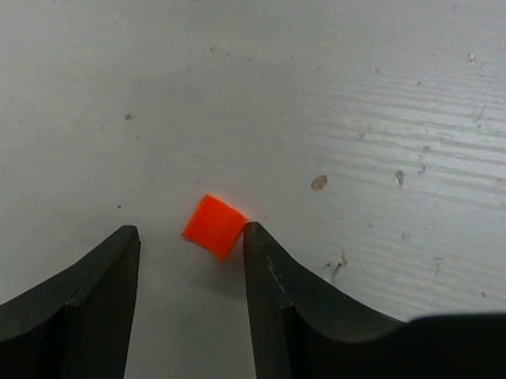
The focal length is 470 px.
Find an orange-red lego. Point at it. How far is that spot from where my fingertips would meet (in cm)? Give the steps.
Where the fingertips would meet: at (190, 234), depth ≈ 14.9 cm
Orange-red lego: at (217, 224), depth ≈ 15.1 cm
Forward = object depth − fingertip depth = 15.1 − 14.9 = 0.2 cm
Right of the fingertips ≈ 0.8 cm
Down from the fingertips ≈ -0.3 cm
Total distance = √(forward² + right² + down²) = √(0.2² + 0.8² + (-0.3)²) = 0.9 cm
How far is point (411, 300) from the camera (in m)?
0.140
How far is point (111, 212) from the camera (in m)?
0.165
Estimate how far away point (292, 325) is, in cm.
7.0
